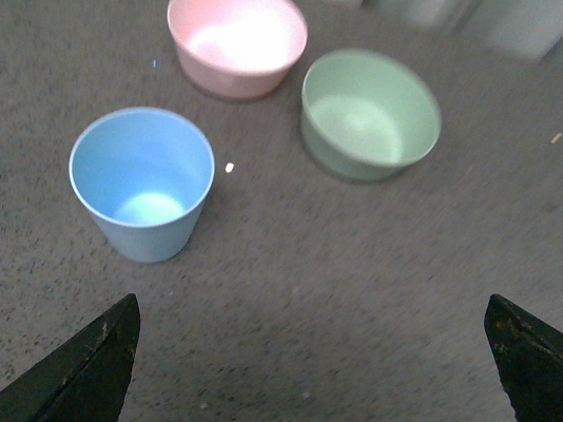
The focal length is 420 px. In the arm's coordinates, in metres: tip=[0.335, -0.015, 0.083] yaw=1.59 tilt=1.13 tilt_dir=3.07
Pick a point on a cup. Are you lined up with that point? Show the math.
Cup: at (141, 167)
Spot straight below the gripper: (222, 418)
Gap right in the picture ≈ -0.069 m
Gap up in the picture ≈ 0.141 m
Picture right, in the arm's axes = (cos(yaw), sin(yaw)) = (cos(1.59), sin(1.59)) = (-0.019, 1.000)
Picture up, in the arm's axes = (-sin(yaw), cos(yaw)) = (-1.000, -0.019)
Move = gap right × picture right + gap up × picture up = -0.069 × (-0.019, 1.000) + 0.141 × (-1.000, -0.019) = (-0.140, -0.072) m
Goal = tip + move = (0.335, -0.015) + (-0.140, -0.072) = (0.195, -0.087) m
Distance to move = √((-0.140)² + (-0.072)²) = 0.157 m
Lined up (within 0.02 m)? 0.157 ≥ 0.02, so no
